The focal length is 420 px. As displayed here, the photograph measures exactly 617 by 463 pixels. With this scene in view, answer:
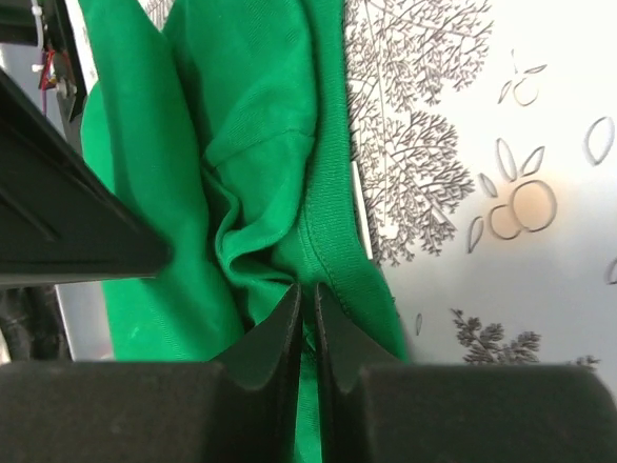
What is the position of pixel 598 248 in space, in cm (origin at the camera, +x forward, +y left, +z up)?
(8.1, -5.8, -0.3)

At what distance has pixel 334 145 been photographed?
12.8 centimetres

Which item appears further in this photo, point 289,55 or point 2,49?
point 2,49

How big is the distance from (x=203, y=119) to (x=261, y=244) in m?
0.07

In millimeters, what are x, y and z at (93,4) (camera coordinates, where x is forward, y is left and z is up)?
(162, 84, 88)

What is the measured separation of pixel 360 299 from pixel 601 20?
0.09 metres

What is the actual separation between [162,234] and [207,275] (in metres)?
0.02

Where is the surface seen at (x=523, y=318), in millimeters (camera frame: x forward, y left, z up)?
(95, -50, -20)

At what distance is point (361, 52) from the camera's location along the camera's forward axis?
0.394 feet

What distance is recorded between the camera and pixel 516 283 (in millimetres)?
95

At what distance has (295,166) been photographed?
0.13m

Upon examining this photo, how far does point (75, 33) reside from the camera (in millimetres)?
367

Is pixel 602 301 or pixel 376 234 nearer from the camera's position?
pixel 602 301

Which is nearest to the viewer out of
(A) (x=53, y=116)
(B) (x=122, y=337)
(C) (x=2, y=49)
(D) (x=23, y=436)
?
(D) (x=23, y=436)

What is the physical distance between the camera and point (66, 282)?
133 mm

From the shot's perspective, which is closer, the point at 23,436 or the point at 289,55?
the point at 23,436

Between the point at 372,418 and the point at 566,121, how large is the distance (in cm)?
7.6

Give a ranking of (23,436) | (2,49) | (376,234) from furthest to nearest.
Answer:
(2,49)
(376,234)
(23,436)

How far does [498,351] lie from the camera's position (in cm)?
10.1

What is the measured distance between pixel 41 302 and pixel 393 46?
3.324 feet

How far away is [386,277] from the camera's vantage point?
0.13 m

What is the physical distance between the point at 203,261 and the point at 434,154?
0.314ft

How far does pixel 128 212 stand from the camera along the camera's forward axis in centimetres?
14.5
